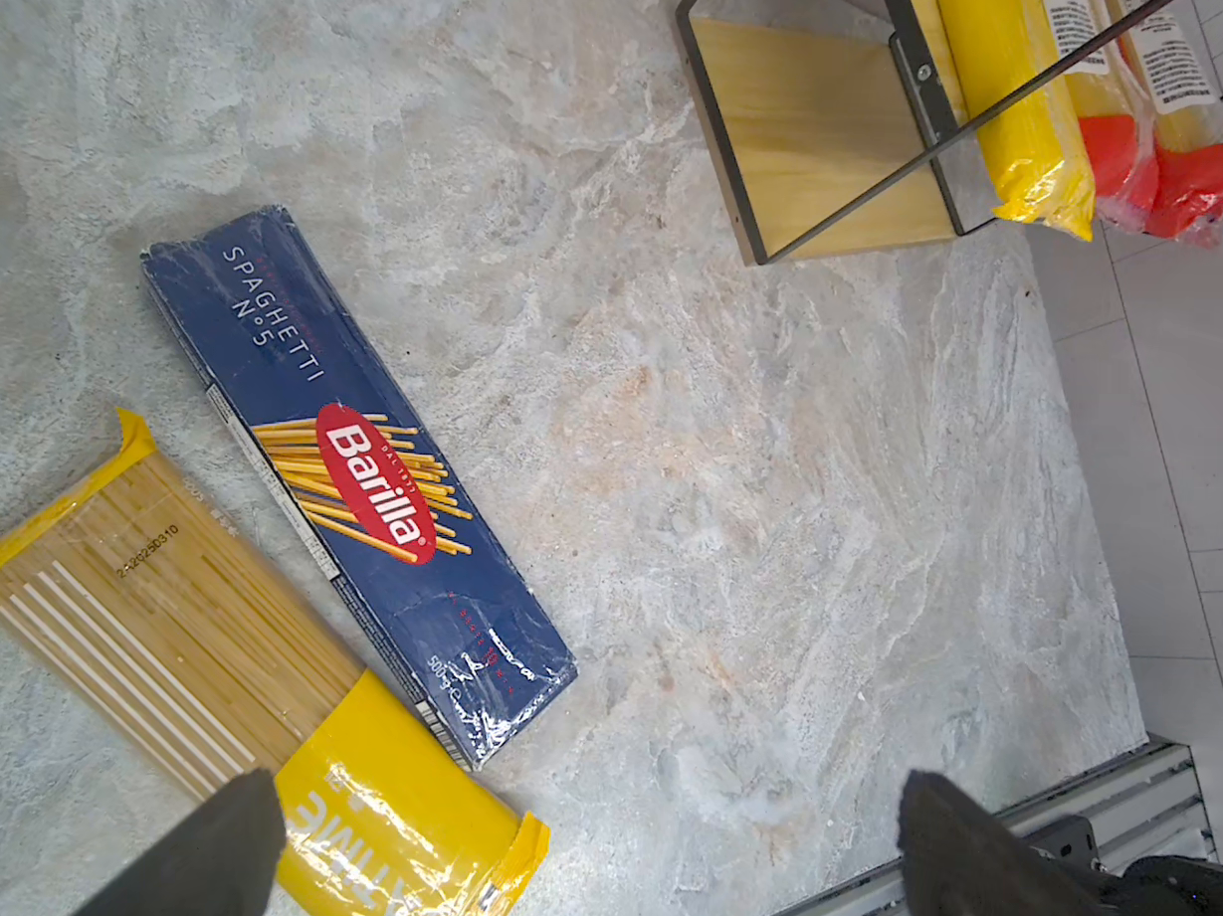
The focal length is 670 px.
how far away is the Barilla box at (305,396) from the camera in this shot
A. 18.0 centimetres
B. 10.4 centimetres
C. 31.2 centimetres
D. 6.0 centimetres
C
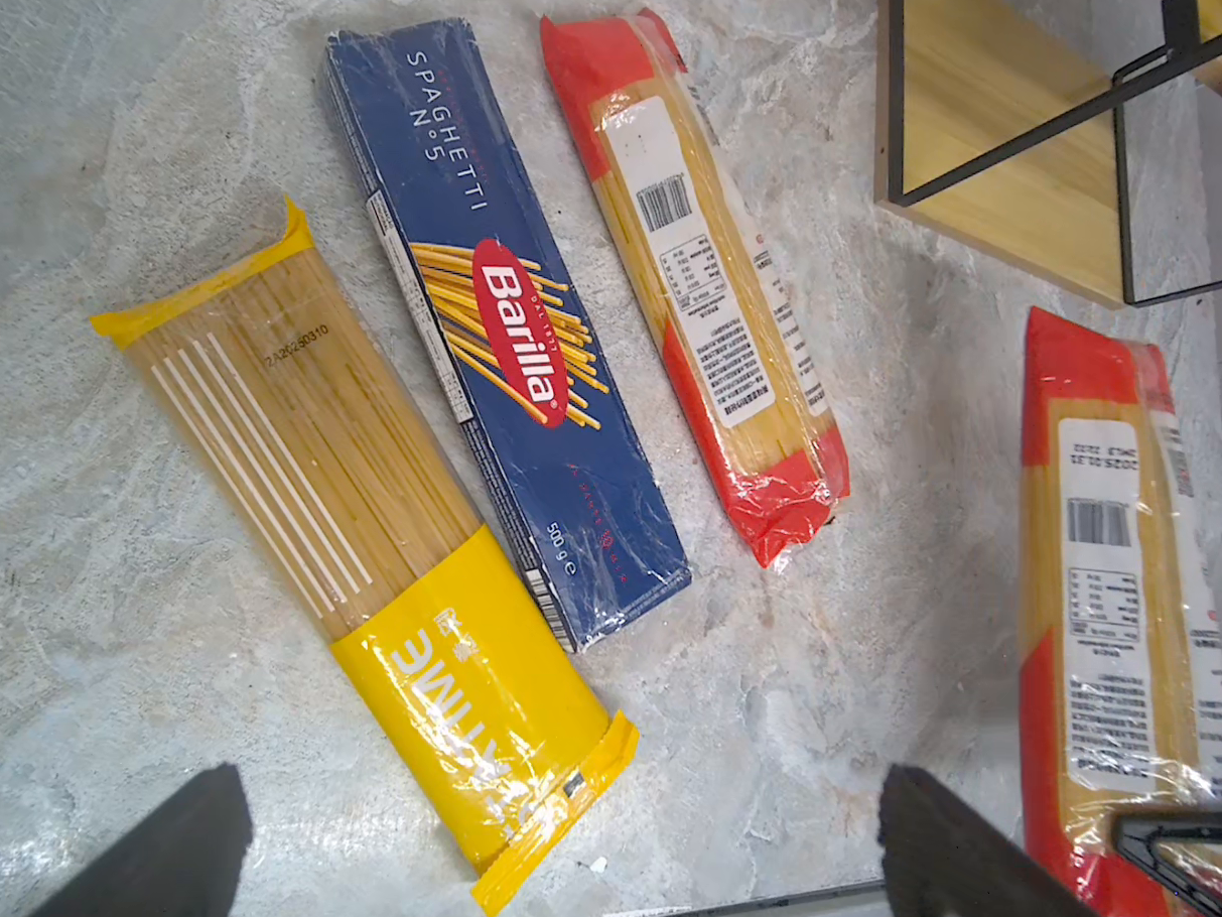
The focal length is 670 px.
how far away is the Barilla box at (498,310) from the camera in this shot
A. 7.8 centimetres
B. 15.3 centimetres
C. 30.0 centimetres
C
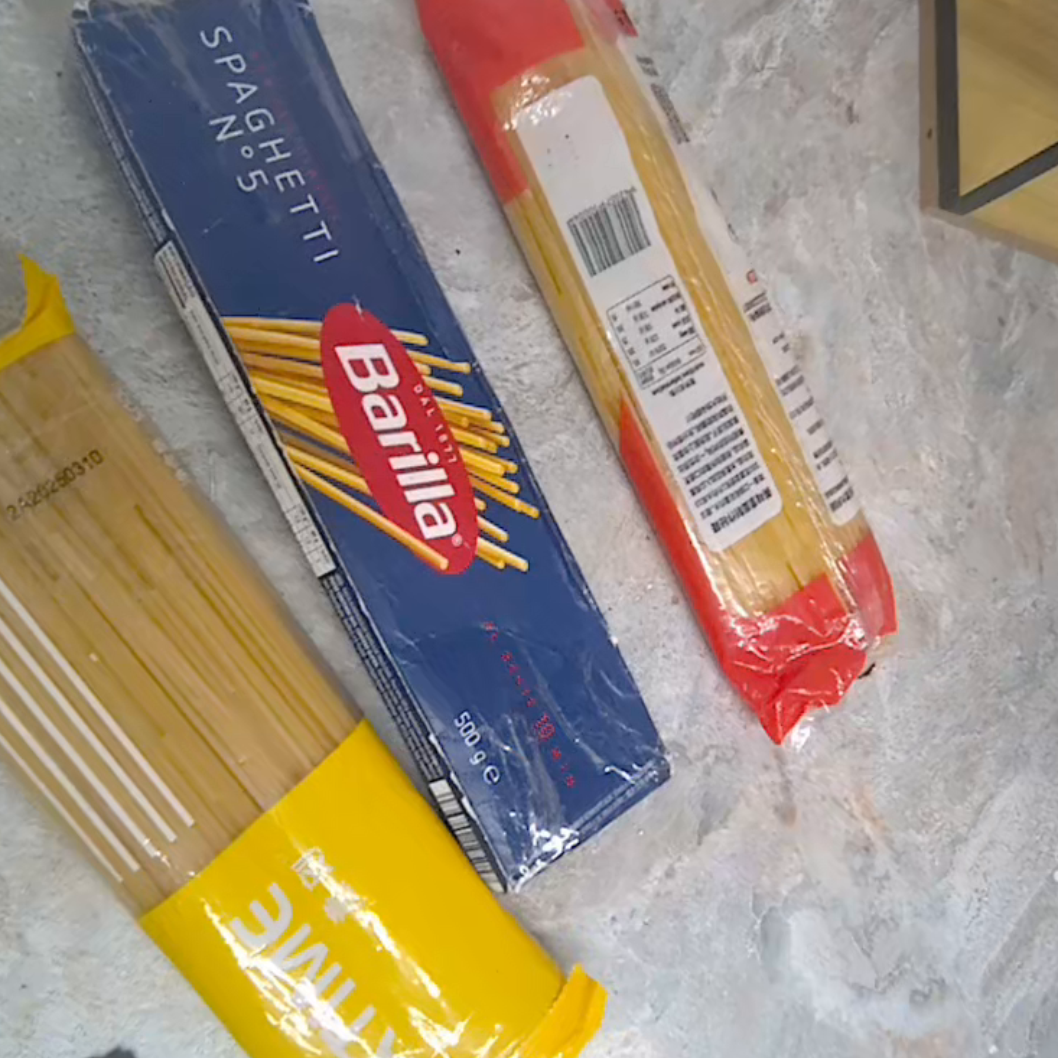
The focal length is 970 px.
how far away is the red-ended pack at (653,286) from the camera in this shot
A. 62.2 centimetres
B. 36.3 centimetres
B
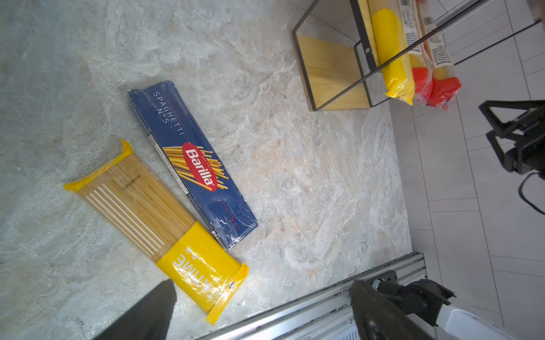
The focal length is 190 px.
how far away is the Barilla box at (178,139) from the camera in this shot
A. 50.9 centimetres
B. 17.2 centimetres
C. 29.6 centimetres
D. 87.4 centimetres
C
